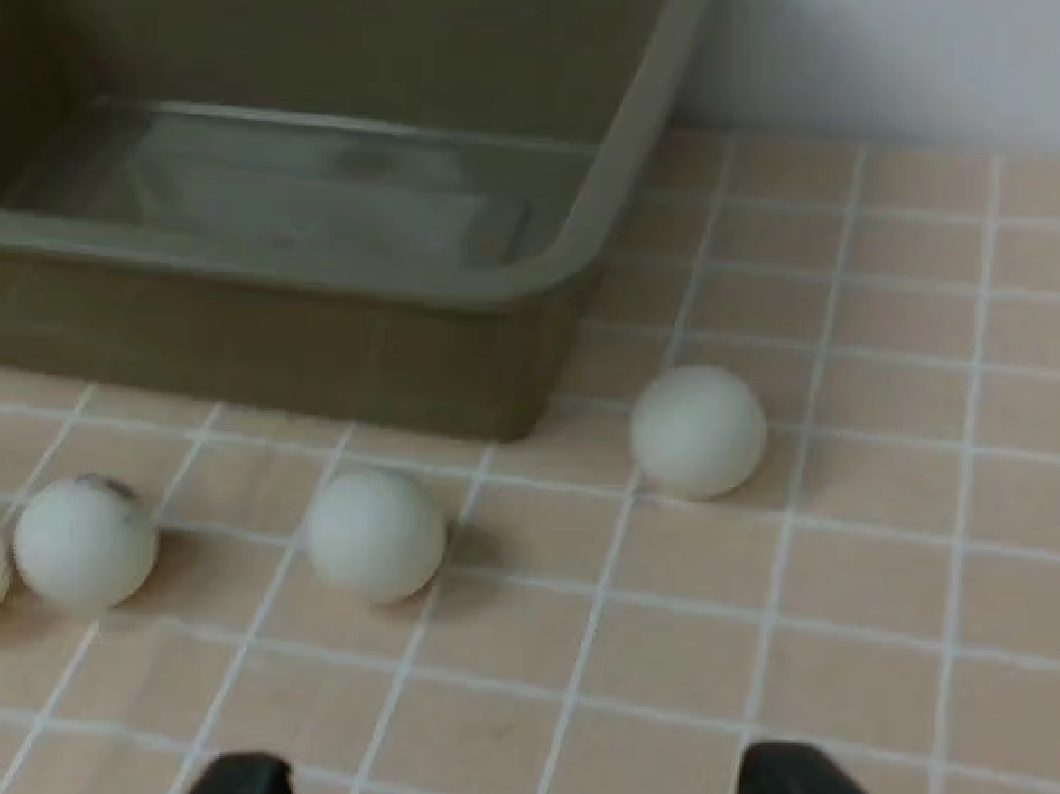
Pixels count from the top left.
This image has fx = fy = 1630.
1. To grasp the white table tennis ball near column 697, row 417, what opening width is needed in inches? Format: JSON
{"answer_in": 1.5}
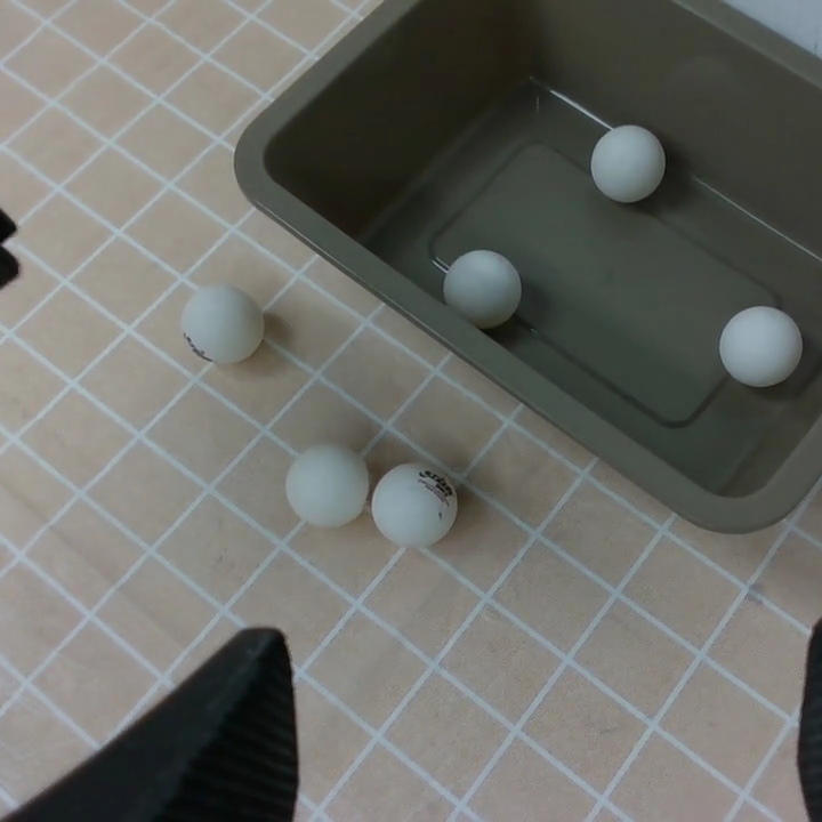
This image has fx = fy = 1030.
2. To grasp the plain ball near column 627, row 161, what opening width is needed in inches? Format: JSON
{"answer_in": 1.6}
